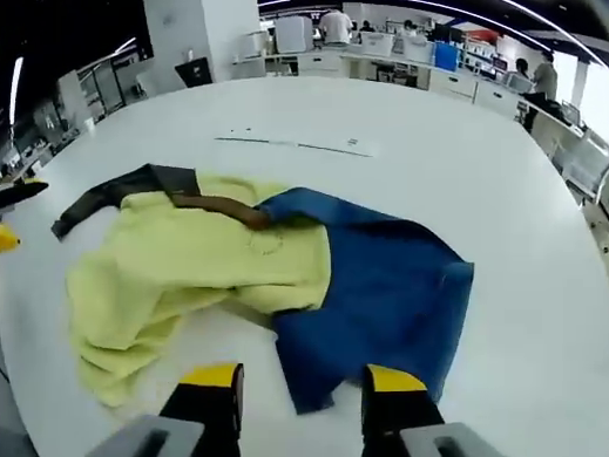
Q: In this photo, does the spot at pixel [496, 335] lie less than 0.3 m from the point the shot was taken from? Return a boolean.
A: true
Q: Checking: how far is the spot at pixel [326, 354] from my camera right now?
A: 0.133 m
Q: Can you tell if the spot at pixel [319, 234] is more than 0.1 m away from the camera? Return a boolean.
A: true
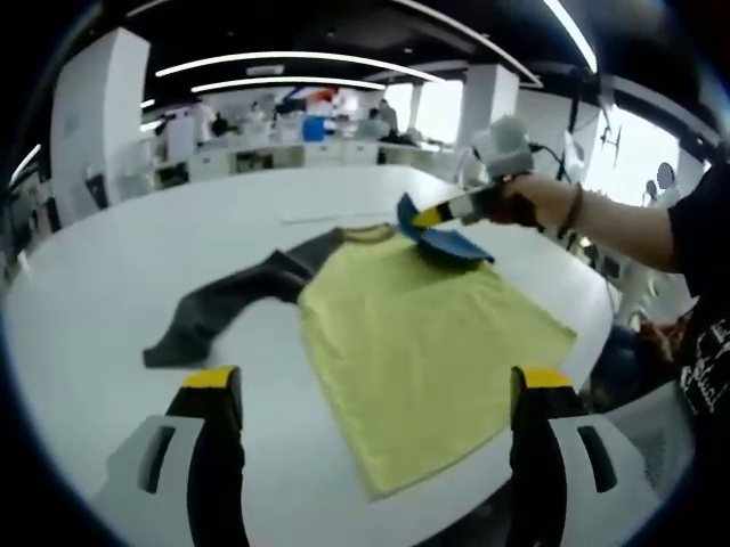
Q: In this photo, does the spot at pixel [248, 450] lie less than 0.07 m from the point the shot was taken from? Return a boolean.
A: false
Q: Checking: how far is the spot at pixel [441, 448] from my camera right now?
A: 0.168 m
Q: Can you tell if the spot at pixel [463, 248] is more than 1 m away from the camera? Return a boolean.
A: false
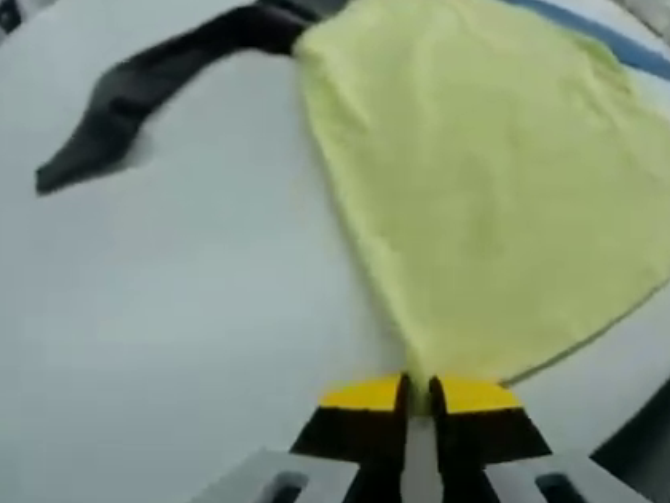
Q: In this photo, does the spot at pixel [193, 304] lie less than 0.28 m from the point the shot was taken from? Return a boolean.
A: true
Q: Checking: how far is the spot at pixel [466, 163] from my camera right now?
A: 0.174 m
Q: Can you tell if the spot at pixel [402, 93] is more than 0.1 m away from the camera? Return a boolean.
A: true
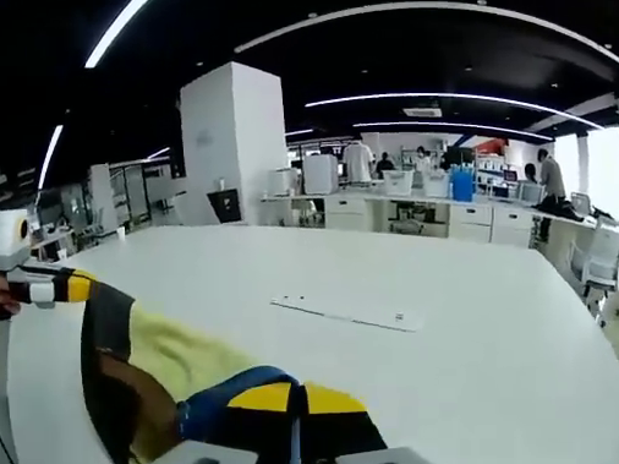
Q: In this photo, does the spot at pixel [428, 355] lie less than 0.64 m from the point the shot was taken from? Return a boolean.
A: true
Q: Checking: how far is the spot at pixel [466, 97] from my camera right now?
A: 3.801 m
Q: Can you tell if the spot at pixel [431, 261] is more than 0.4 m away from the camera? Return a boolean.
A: true
